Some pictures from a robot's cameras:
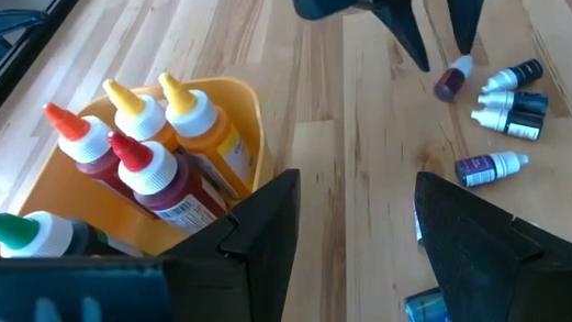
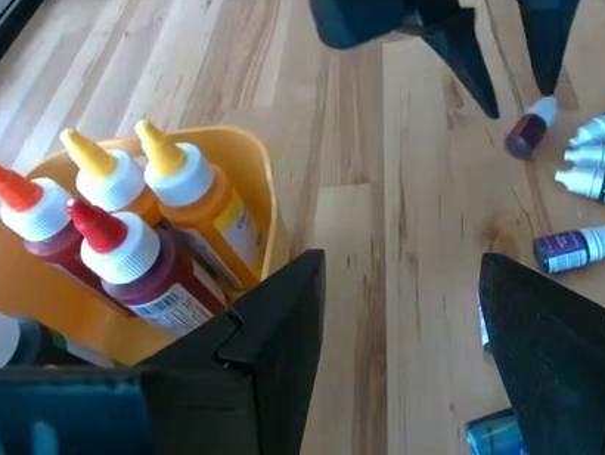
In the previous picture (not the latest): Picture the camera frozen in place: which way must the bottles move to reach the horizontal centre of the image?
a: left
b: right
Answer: a
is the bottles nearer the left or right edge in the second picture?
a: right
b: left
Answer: a
